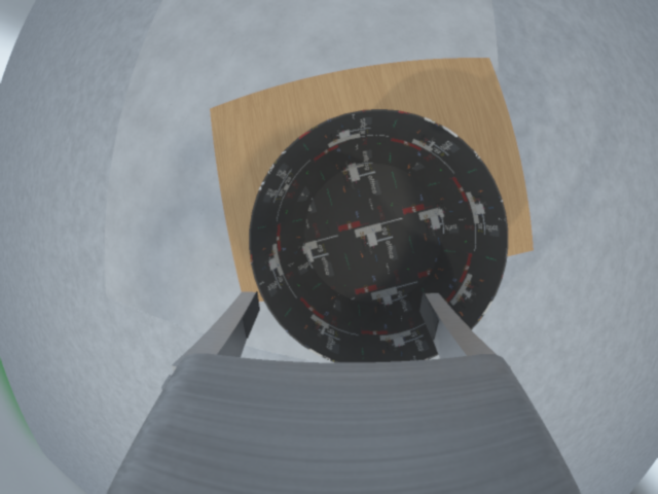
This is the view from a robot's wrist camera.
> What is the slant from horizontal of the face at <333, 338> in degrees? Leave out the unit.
86
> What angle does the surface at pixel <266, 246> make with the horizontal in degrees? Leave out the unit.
87
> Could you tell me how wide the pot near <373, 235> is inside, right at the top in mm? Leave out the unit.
217
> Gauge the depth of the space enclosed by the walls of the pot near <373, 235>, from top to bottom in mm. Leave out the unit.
128
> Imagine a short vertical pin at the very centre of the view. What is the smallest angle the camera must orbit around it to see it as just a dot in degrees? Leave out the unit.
9
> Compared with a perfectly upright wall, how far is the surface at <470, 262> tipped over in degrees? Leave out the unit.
8
